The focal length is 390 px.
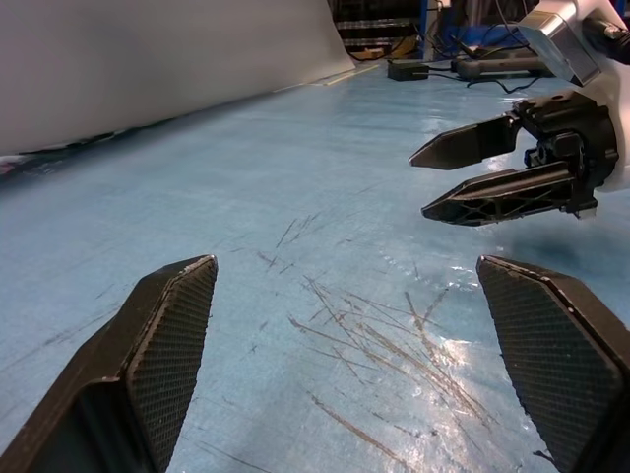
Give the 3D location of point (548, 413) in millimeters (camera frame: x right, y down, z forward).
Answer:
(46, 34, 75)

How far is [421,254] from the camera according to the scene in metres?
0.250

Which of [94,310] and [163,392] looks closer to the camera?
[163,392]

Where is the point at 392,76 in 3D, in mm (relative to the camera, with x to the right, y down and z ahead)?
(184, -393, 915)

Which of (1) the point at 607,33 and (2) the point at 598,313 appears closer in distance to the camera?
(2) the point at 598,313

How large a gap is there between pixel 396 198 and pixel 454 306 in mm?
143

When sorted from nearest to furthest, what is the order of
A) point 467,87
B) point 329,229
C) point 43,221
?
1. point 329,229
2. point 43,221
3. point 467,87

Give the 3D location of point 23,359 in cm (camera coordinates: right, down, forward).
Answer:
(-14.2, 5.7, 18.7)

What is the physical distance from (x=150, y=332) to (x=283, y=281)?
0.165m

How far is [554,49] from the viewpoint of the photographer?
0.621ft

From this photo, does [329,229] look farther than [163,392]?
Yes

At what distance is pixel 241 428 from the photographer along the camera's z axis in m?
0.149

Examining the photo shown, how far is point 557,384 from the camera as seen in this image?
73 mm

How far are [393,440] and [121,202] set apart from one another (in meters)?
0.313

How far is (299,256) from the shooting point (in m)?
0.256

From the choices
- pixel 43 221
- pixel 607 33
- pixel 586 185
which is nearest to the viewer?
pixel 607 33

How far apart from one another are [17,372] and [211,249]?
0.411 feet

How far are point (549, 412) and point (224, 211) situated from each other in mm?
282

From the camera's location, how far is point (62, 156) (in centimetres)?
49.5

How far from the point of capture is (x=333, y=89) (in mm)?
848

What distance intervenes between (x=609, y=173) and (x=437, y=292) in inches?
4.26

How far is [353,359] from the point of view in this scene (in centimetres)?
17.7

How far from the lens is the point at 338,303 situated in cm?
21.2
